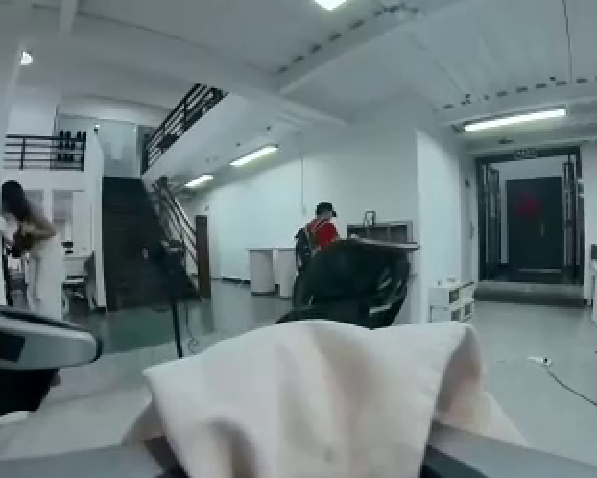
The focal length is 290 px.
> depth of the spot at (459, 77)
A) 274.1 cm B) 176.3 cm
A) 274.1 cm
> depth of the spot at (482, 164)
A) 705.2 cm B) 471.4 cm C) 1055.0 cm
B) 471.4 cm
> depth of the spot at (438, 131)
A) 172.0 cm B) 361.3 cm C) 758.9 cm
B) 361.3 cm
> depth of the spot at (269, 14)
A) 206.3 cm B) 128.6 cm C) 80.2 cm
A) 206.3 cm
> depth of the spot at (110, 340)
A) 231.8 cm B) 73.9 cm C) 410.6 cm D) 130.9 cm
A) 231.8 cm
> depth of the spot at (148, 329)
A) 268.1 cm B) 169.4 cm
A) 268.1 cm
